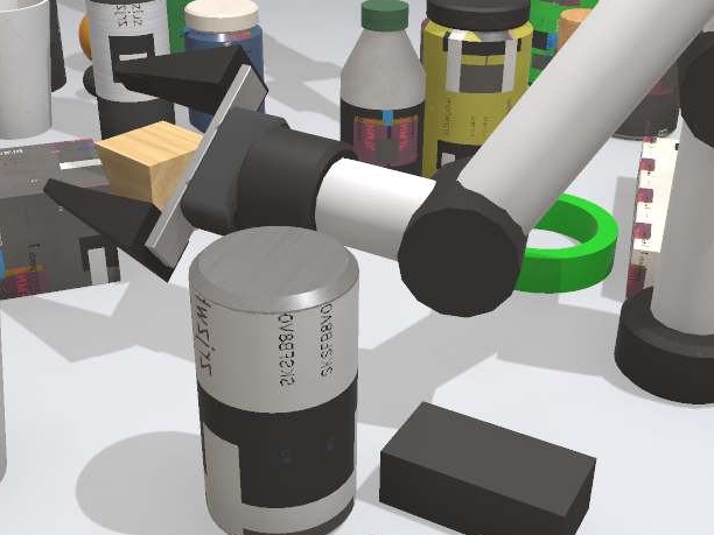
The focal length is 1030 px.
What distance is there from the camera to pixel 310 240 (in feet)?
1.35

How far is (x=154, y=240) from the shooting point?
509 millimetres

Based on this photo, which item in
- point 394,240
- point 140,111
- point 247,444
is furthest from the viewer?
point 140,111

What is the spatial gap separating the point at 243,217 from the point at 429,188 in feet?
0.32

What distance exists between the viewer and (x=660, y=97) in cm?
82.1

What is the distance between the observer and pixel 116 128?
0.81 m

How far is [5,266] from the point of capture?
23.48 inches

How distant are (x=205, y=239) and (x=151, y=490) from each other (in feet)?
0.81

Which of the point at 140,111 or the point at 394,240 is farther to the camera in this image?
the point at 140,111

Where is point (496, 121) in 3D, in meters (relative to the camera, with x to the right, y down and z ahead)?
(0.092, -0.096, 0.677)

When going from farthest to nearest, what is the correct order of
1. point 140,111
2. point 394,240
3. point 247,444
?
point 140,111, point 394,240, point 247,444

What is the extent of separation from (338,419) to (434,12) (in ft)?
1.12

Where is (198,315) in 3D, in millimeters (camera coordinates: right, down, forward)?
(-60, 18, 388)

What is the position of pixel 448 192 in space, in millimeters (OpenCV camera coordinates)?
(40, -33, 453)

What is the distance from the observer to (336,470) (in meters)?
0.42

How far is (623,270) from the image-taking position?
0.65 metres

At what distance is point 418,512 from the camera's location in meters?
0.45

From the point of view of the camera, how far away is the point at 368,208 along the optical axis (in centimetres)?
47.2

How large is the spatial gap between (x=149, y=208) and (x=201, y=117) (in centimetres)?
33.7

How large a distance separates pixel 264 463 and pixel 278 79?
0.62 m

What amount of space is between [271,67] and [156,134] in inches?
13.25

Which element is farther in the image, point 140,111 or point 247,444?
point 140,111
